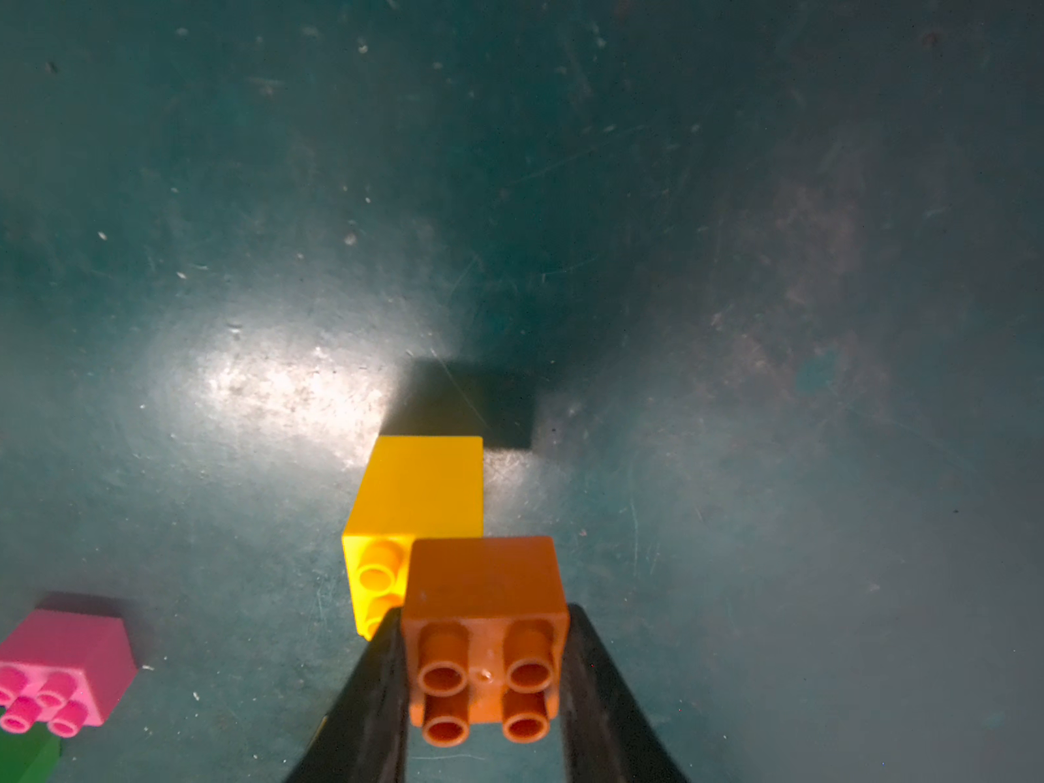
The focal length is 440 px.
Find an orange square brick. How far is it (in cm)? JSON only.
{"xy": [486, 601], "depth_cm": 7.9}
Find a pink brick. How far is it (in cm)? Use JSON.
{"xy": [60, 670], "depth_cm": 14.9}
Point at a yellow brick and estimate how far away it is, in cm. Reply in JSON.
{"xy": [421, 493], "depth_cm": 10.7}
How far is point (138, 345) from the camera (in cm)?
12.1
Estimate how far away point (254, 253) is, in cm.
11.1
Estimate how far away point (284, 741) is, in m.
0.20
